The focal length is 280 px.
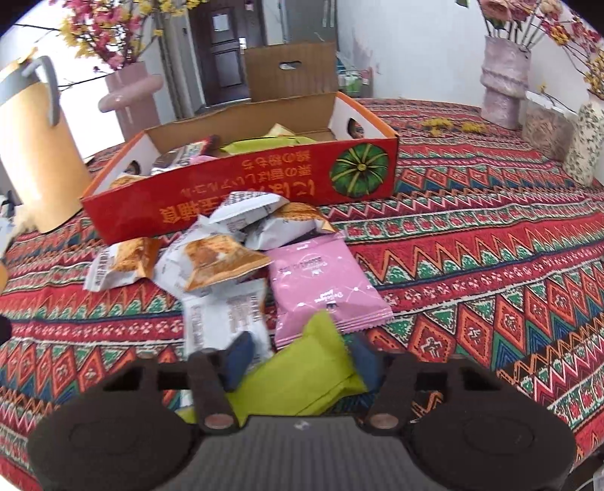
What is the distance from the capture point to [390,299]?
7.58 inches

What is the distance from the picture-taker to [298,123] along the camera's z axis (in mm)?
409

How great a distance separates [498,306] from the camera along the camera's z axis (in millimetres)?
177

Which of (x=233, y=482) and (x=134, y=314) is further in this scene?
(x=134, y=314)

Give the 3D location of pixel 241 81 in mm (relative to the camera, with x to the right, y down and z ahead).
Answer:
(-1001, -3107, 3717)

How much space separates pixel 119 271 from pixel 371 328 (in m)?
0.215

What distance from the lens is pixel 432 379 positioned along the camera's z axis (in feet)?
0.258

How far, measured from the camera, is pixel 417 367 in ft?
0.264

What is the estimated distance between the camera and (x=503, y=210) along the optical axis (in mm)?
257

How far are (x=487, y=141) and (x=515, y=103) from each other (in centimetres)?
23.1

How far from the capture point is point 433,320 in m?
0.177

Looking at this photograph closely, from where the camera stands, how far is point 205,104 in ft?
12.618

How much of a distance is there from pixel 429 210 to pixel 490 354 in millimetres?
161

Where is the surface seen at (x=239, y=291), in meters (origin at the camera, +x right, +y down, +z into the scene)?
(-0.042, 0.013, 0.186)

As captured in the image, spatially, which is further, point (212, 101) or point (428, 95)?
point (212, 101)

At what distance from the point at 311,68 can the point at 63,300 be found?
1190mm

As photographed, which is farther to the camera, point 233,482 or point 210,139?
point 210,139
